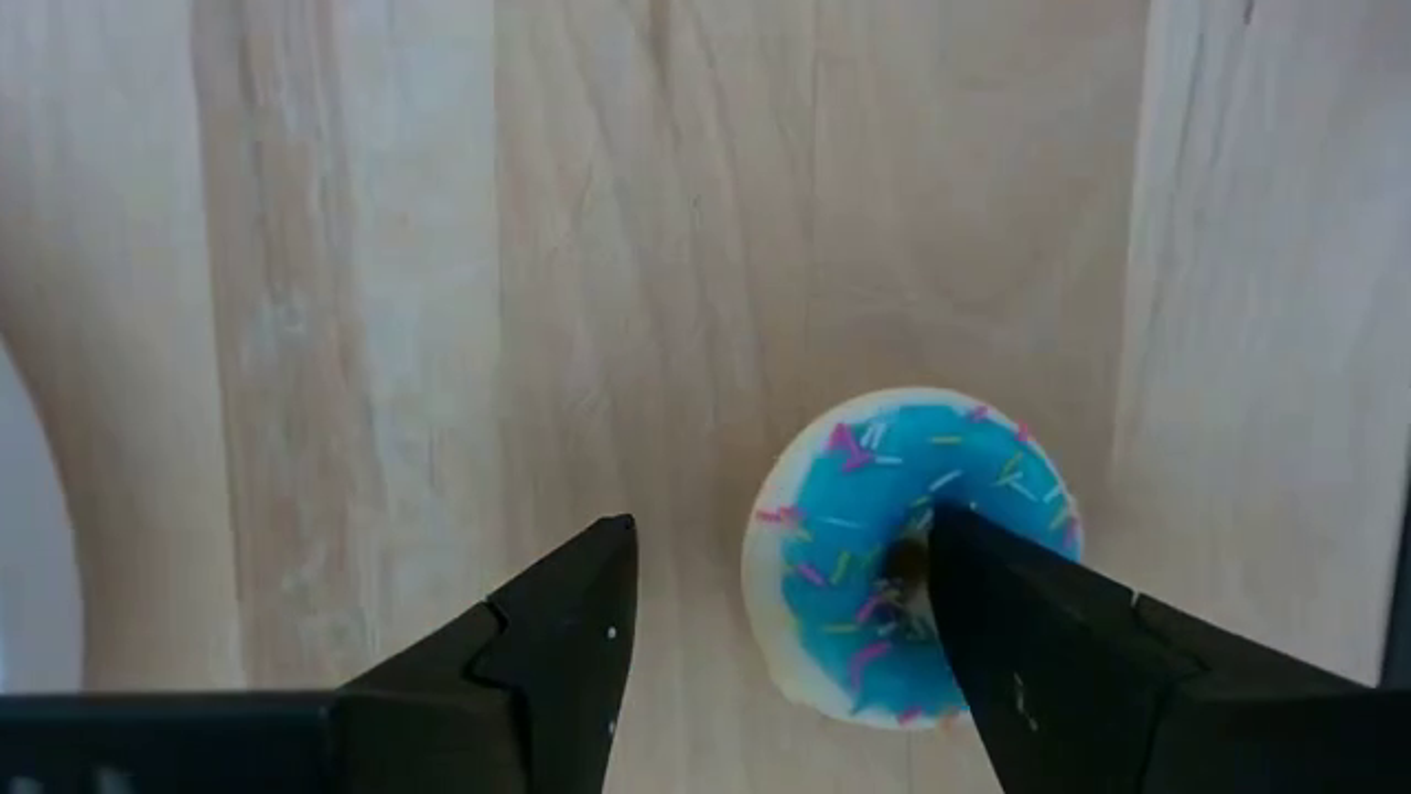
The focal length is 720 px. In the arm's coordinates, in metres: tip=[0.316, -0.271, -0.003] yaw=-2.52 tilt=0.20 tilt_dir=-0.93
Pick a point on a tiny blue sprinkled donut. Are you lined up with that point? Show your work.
Tiny blue sprinkled donut: at (909, 559)
Spot straight below the gripper: (777, 528)
Error right in the image ≈ 0.020 m
Error up in the image ≈ -0.003 m
Image right, in the arm's axes = (cos(yaw), sin(yaw)) = (cos(-2.52), sin(-2.52)) = (-0.813, -0.582)
Image up, in the arm's axes = (-sin(yaw), cos(yaw)) = (0.582, -0.813)
Move = error right × image right + error up × image up = 0.020 × (-0.813, -0.582) + (-0.003) × (0.582, -0.813) = (-0.018, -0.009) m
New position = tip + move = (0.316, -0.271) + (-0.018, -0.009) = (0.298, -0.280) m
Length of the move = √((-0.018)² + (-0.009)²) = 0.02012 m
Lined up (within 0.02 m)? 0.02012 ≥ 0.02, so no
